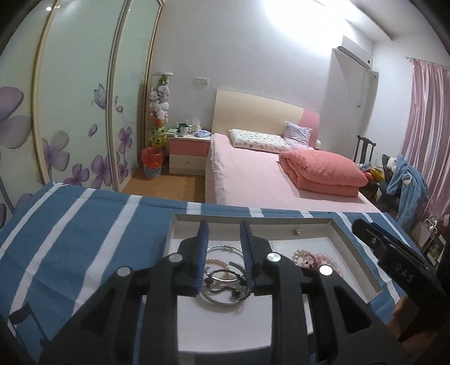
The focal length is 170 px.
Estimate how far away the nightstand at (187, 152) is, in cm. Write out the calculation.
True span ~ 46.5 cm
Edge pixels: (186, 174), (189, 134)
Apparent span = sqrt((189 - 186)**2 + (174 - 134)**2) = 40 px
Depth = focal length * true span / apparent span = 170 * 46.5 / 40 = 197.6 cm
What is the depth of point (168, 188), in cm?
172.9
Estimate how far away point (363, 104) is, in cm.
207.1
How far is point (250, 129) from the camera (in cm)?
209.6
